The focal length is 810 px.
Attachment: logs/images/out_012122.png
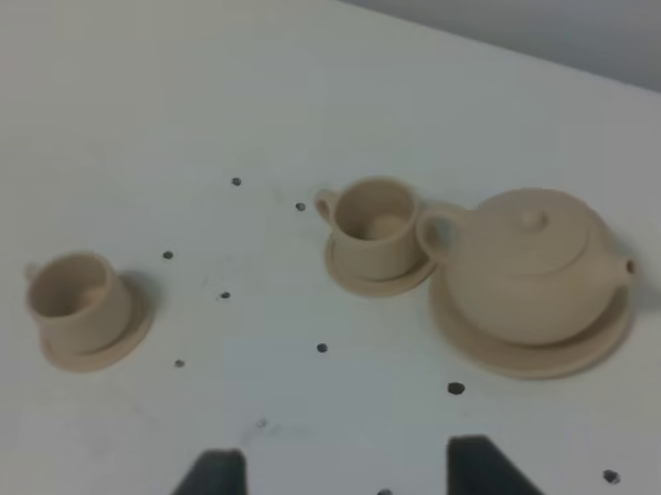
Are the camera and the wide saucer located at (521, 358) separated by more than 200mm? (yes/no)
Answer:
Yes
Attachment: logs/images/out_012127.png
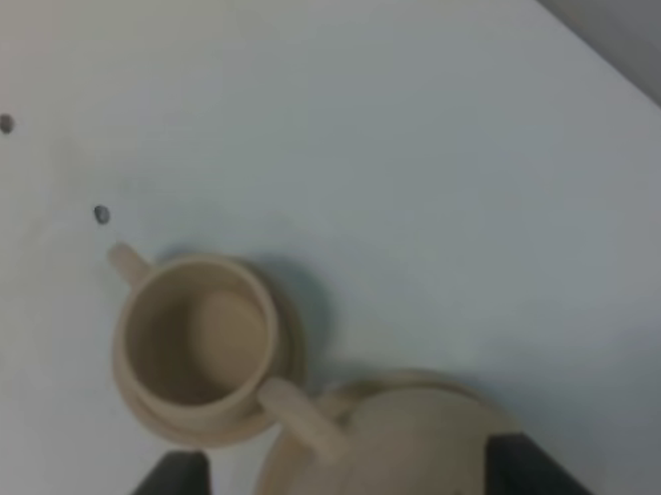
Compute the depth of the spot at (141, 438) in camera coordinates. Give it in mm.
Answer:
~296mm
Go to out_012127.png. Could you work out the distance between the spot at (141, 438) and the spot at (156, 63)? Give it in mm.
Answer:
~156mm
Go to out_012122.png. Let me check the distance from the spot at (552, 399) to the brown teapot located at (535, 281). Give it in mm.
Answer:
~70mm
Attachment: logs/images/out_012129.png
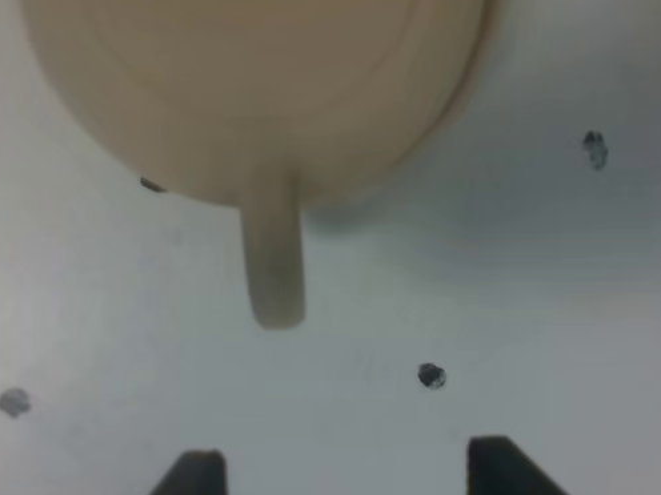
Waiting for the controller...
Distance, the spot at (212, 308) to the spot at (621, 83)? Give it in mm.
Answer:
~116mm
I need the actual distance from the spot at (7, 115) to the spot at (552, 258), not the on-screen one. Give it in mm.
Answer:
~140mm
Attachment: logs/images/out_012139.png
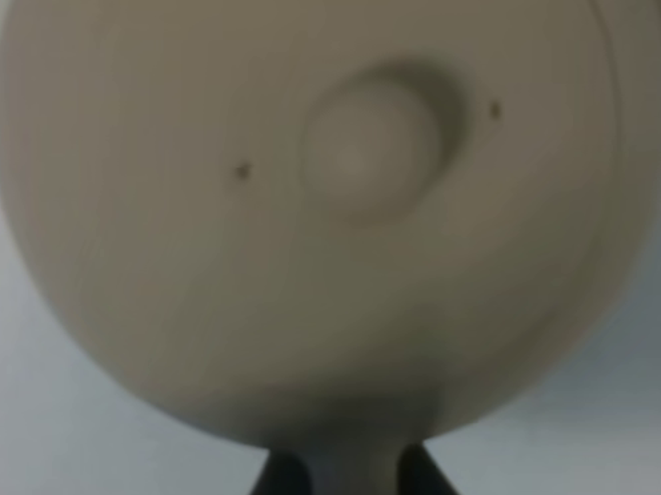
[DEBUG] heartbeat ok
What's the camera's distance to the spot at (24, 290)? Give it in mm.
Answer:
~153mm
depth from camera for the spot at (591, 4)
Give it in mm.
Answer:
~140mm
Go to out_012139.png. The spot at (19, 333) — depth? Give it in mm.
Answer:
~155mm
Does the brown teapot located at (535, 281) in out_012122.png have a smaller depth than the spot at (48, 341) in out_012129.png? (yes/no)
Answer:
No
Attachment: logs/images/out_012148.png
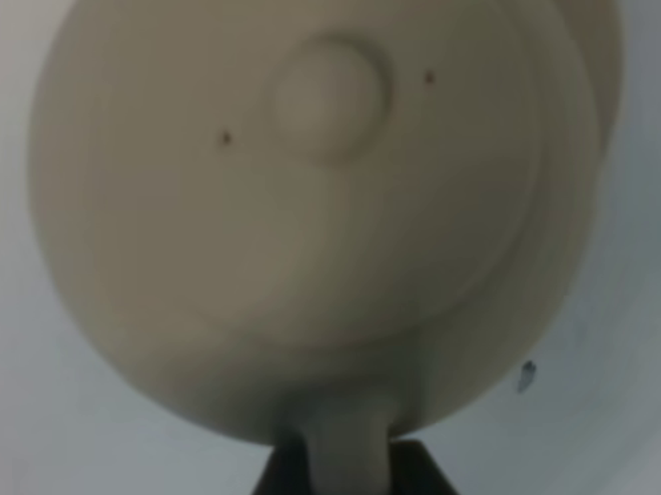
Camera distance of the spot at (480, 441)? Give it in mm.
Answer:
~243mm
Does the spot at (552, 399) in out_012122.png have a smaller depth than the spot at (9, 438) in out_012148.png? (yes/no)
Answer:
No
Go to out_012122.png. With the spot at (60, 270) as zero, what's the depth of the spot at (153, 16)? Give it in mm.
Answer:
~233mm
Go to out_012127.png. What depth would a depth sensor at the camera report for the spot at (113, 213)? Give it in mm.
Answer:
~324mm
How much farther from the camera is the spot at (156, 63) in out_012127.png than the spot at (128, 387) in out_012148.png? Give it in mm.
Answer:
149mm
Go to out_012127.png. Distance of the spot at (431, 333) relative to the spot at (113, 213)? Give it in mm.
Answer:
~134mm
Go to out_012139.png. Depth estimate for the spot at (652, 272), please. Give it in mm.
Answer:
~160mm
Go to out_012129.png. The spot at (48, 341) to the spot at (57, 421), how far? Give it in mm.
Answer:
~22mm
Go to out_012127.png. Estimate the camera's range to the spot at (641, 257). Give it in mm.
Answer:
~323mm
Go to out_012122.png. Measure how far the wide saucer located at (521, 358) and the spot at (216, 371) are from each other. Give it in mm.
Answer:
~175mm
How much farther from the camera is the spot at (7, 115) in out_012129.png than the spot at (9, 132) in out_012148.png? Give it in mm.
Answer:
27mm
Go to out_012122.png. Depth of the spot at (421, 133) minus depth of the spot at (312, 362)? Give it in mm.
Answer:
~107mm
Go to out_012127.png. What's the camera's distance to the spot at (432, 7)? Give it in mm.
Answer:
~356mm
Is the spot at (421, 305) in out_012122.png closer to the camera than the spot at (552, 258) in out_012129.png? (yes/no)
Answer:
No
